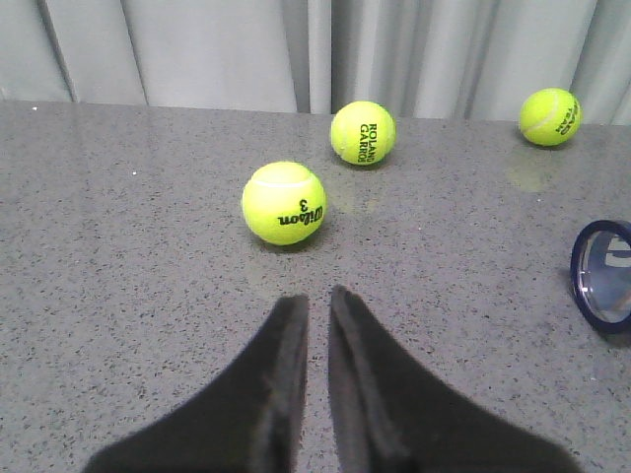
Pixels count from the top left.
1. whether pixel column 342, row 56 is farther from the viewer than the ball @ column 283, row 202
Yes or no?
Yes.
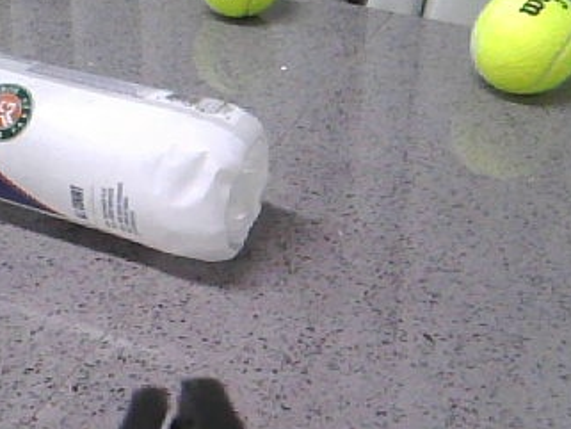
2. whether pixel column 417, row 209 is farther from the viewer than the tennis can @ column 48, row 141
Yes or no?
Yes.
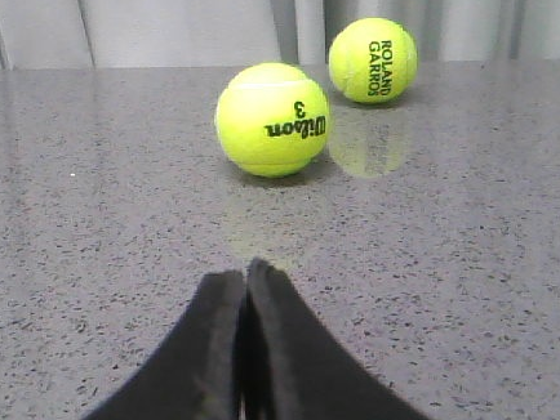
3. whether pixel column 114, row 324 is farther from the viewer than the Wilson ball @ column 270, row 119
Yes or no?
No.
